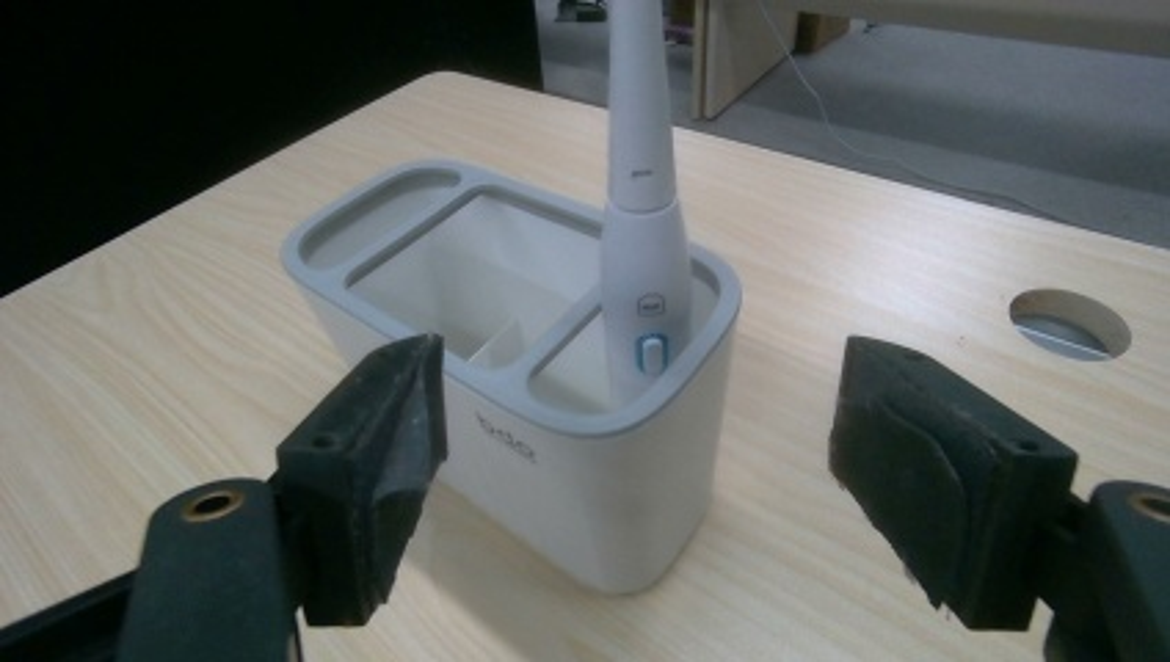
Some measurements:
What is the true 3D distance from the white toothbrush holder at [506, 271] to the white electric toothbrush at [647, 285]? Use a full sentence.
distance from the white toothbrush holder at [506, 271] to the white electric toothbrush at [647, 285] is roughly 12.1 centimeters
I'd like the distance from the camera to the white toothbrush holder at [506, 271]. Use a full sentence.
The distance between the camera and the white toothbrush holder at [506, 271] comes out to 25.6 centimeters.
